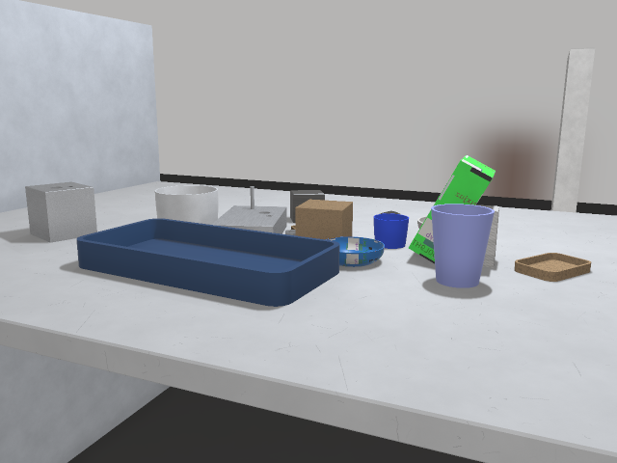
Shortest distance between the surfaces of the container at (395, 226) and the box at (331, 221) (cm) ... 4 centimetres
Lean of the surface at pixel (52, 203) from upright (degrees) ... 0 deg
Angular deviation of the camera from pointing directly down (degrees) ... 77 deg
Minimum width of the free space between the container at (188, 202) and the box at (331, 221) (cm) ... 16 centimetres
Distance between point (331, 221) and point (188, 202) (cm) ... 24 centimetres
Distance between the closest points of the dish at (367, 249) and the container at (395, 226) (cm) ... 4 centimetres
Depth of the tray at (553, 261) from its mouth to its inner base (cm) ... 1 centimetre
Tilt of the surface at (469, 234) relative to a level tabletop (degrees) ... 83 deg
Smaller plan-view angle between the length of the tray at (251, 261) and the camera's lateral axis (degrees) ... 28 deg
